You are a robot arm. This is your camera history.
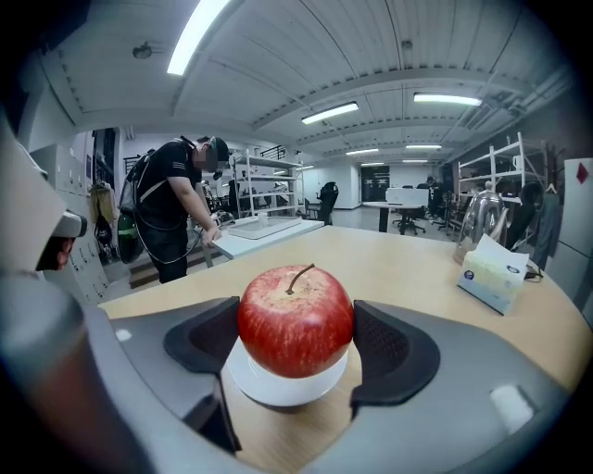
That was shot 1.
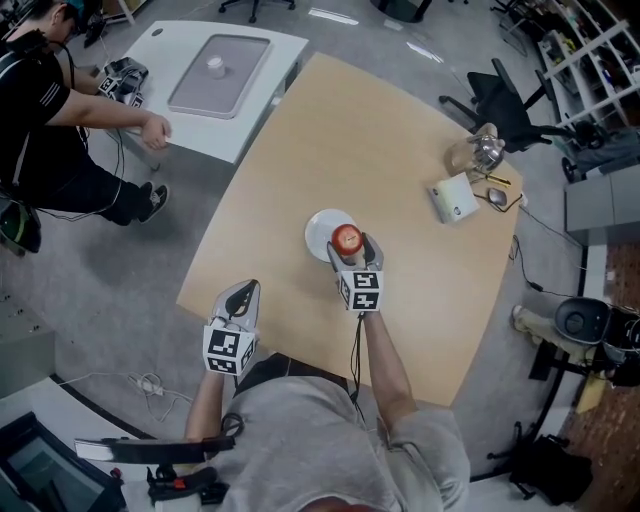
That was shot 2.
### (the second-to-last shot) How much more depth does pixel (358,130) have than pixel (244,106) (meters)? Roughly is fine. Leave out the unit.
1.1

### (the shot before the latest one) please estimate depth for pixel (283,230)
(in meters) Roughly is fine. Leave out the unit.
0.7

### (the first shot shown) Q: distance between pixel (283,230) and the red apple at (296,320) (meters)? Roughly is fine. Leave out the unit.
0.6

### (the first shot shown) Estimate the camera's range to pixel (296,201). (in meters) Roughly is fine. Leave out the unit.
4.5

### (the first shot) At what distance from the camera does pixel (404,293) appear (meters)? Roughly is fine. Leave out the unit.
0.2

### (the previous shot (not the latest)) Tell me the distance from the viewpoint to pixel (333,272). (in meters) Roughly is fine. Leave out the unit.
0.3

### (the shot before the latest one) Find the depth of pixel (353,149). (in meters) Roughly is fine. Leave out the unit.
4.7

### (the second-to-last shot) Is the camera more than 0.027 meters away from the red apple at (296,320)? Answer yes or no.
yes

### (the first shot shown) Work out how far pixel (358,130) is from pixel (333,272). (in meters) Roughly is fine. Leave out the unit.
4.4

